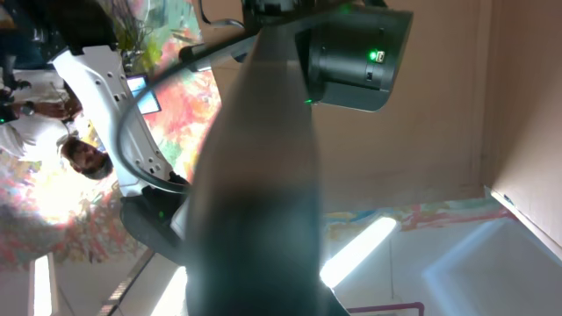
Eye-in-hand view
Query: Is the spot at pixel column 542, row 191 at a shallower depth than the spot at pixel column 118, row 167?
Result: No
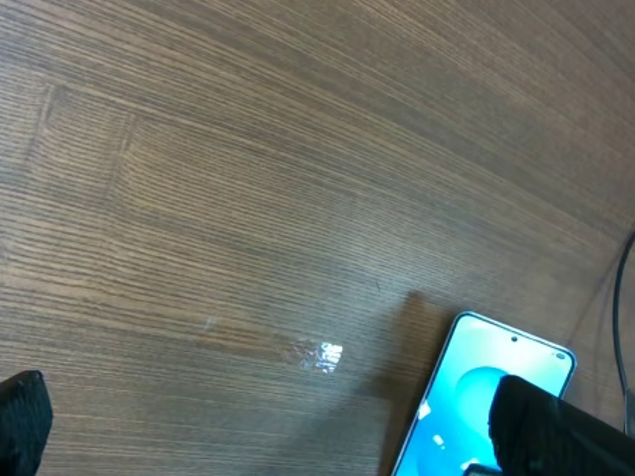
Query: Is the spot at pixel column 175, row 185 at a shallower depth than the spot at pixel column 537, row 262?
Result: Yes
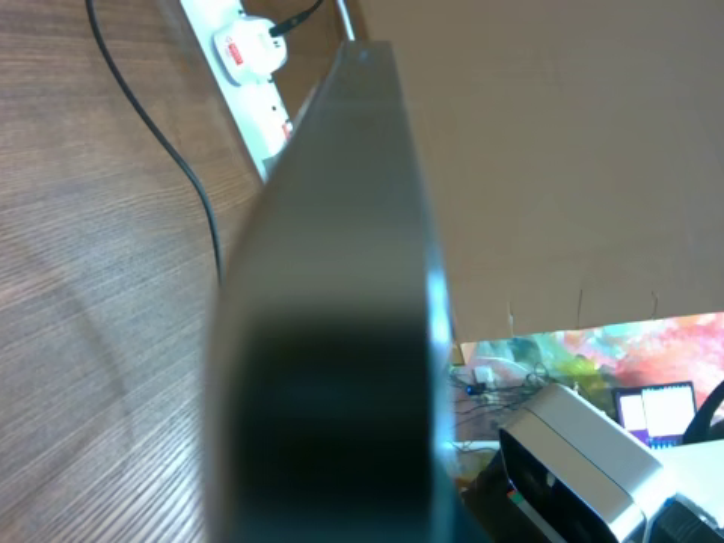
Query: Is the spot at pixel column 118, row 29 at a shallower depth than the spot at pixel column 492, row 297?
Result: Yes
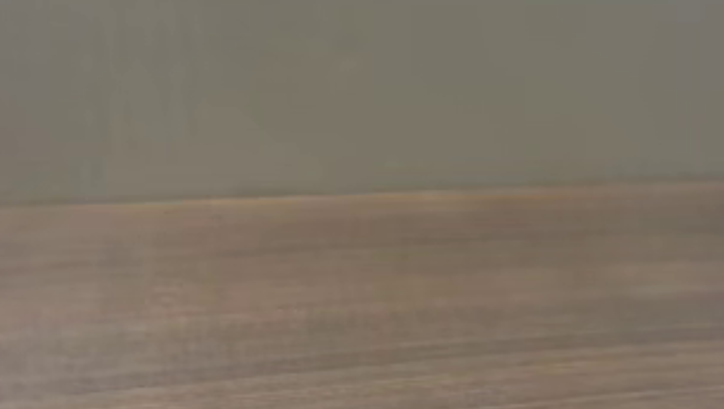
Query: Is the spot at pixel column 684, row 224 at a shallower depth than the spot at pixel column 380, row 300?
Result: No
